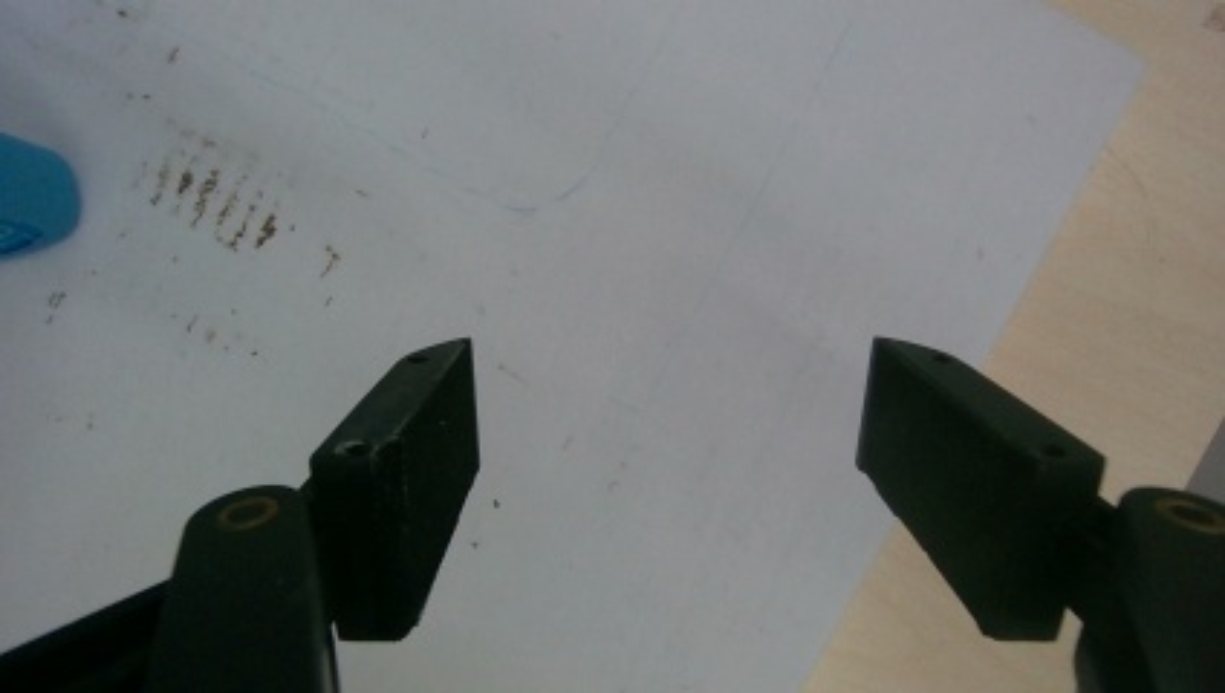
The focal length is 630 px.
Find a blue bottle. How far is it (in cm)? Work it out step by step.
Location: (39, 194)
Edges: (40, 148), (40, 246)
Span in pixels = 246 - 148 = 98 px
Real span ≈ 4.4 cm
Depth = focal length * real span / span in pixels = 630 * 4.4 / 98 = 28.3 cm
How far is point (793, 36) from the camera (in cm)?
28.4
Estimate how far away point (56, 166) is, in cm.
27.8
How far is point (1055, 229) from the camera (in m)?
0.280
